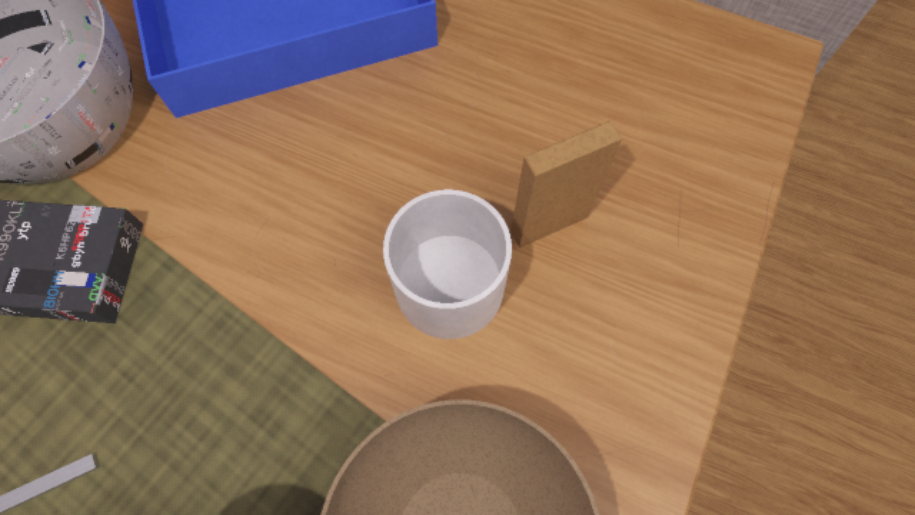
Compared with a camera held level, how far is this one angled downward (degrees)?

68

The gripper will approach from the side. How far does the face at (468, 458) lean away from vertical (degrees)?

39

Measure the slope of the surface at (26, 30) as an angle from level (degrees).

68

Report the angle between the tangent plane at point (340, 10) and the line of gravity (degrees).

90

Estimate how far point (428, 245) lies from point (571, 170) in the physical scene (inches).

4.3

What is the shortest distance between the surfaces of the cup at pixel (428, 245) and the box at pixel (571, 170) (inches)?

0.7

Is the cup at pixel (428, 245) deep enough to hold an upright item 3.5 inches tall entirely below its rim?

No

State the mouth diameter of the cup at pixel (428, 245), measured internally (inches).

2.5

